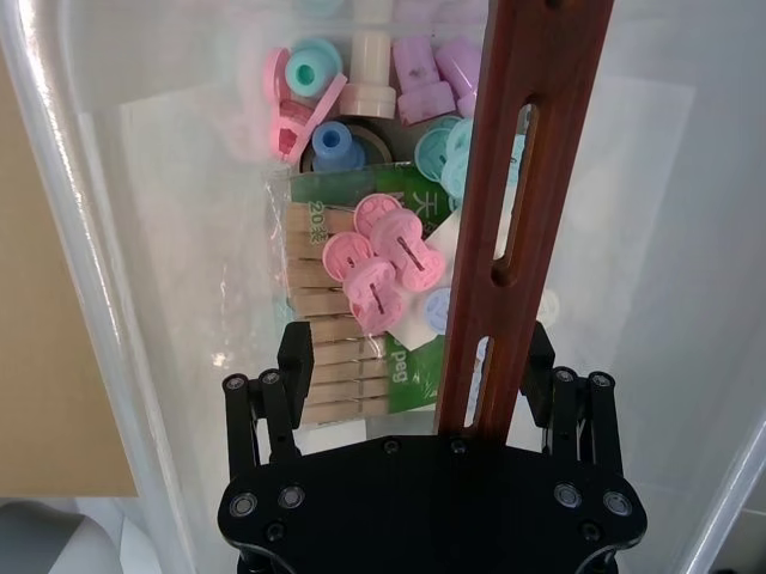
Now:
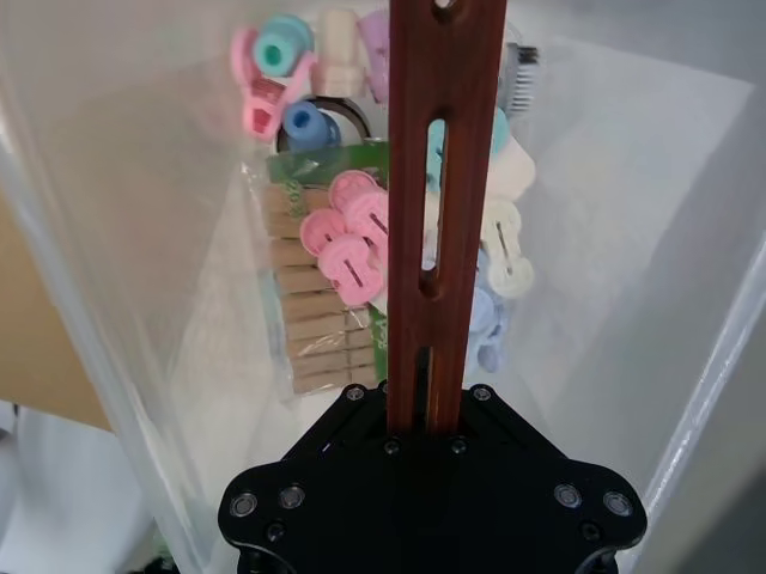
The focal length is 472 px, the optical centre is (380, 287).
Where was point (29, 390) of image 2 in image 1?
[71, 483]
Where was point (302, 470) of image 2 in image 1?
on the gripper
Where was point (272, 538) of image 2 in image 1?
on the gripper
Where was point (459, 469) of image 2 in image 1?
on the gripper
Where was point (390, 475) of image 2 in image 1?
on the gripper
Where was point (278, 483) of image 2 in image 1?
on the gripper
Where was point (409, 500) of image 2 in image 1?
on the gripper
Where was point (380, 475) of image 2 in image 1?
on the gripper
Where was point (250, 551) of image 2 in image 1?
on the gripper
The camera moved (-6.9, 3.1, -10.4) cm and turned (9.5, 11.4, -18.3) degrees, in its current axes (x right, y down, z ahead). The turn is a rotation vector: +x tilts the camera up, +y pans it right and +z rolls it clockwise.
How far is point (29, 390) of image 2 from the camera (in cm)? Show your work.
In image 1: (71, 483)
Lens distortion: small
Without the rotation = (71, 483) rotated by (-9.5, -11.4, 18.3) degrees = (-197, 472)
Disparity in x = -197 - 29 = -226 px
Pixels from centre = -197 - 380 = -577 px
Depth = (focal length × move right - pixels from centre × move ahead) / disparity = (472 × (-6.9) - (-577) × (-10.4)) / (-226) = (-3256.8 - 6000.8) / (-226) = -9257.6 / (-226) = 41.0 cm
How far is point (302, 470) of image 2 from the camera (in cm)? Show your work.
In image 1: it moves with the camera, so can't triangulate
Depth by eye ≈ 11.6 cm
